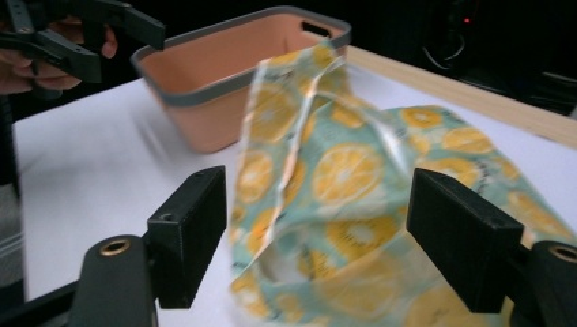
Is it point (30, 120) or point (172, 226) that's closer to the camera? point (172, 226)
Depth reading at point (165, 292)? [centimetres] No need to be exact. 7 centimeters
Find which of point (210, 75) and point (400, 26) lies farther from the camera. point (400, 26)
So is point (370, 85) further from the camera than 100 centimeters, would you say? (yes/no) no
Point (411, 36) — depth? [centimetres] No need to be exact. 136 centimeters
